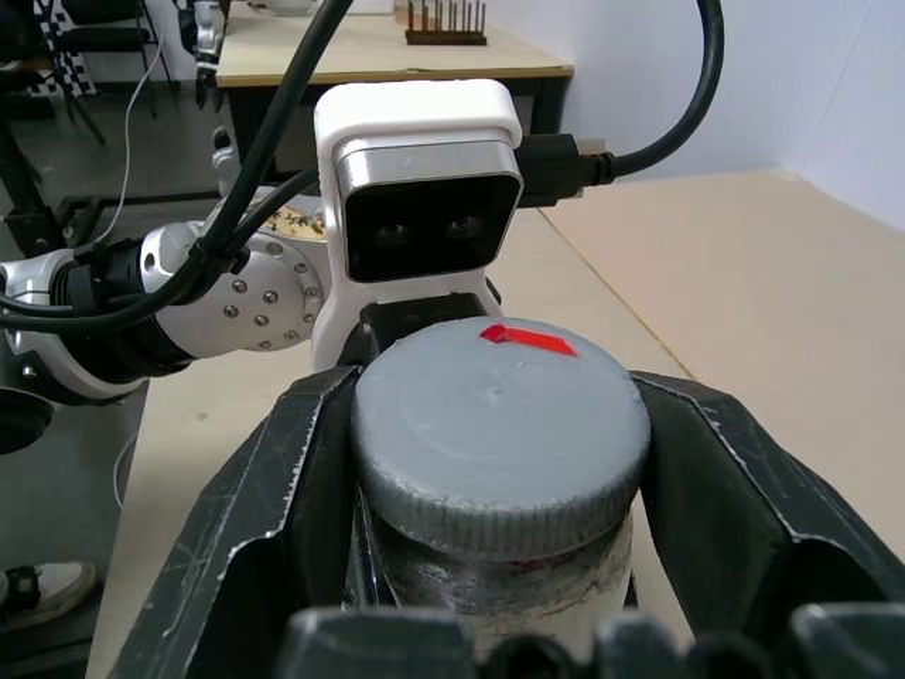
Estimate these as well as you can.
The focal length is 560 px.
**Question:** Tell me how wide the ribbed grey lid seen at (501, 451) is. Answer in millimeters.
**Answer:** I'd say 44 mm.

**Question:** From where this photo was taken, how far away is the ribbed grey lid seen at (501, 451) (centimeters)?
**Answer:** I'd say 8.0 cm.

